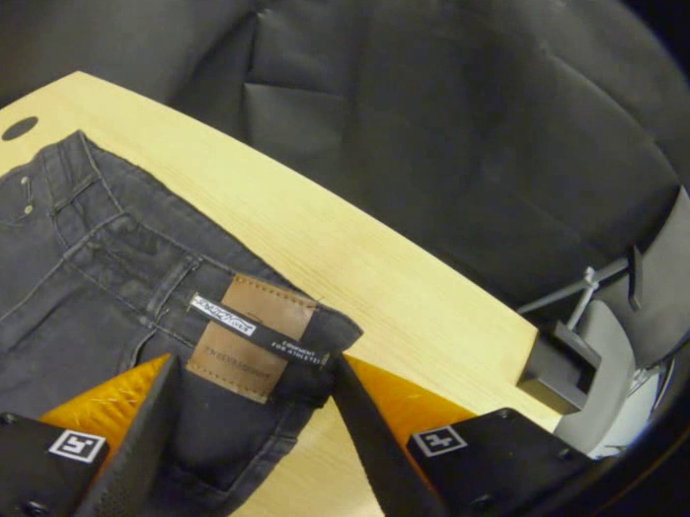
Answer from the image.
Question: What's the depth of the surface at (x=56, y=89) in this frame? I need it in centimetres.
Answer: 25.2

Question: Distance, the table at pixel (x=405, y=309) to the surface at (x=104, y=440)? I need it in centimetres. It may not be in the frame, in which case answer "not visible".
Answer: 16.2

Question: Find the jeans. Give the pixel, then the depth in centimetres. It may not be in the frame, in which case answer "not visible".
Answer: (x=12, y=309), 10.2 centimeters

